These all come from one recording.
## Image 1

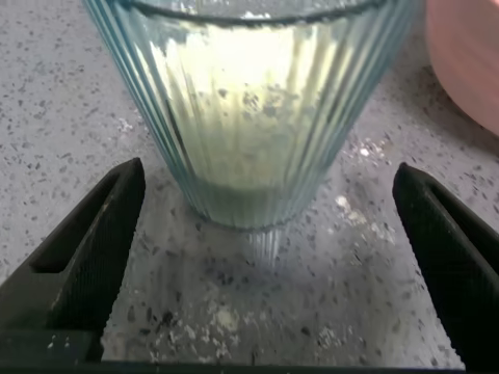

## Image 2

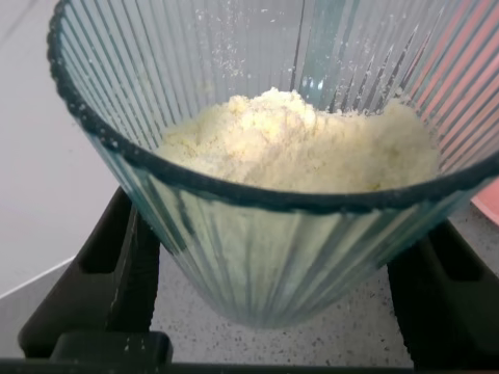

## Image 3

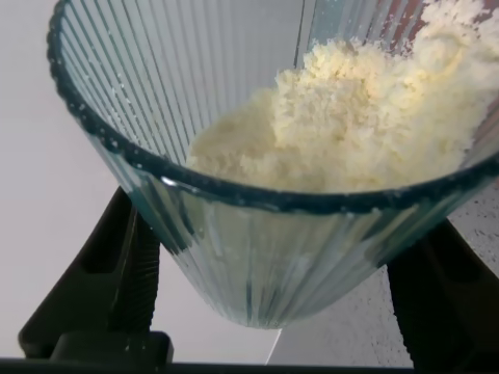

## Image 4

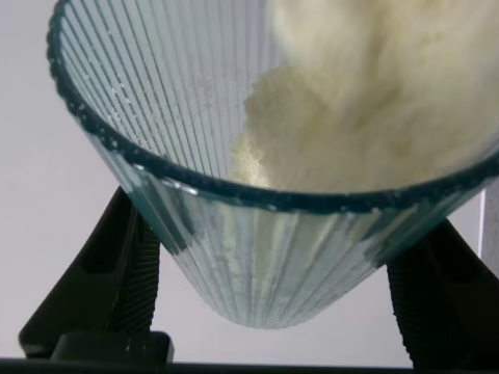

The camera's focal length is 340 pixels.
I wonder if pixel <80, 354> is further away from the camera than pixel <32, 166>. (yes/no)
no

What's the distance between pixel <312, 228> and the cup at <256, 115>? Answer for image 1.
85 mm

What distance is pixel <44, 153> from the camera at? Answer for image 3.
363 mm

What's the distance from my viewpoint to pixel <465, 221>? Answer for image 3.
218 mm

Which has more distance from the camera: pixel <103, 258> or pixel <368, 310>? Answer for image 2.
pixel <368, 310>

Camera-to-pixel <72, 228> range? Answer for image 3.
417 mm

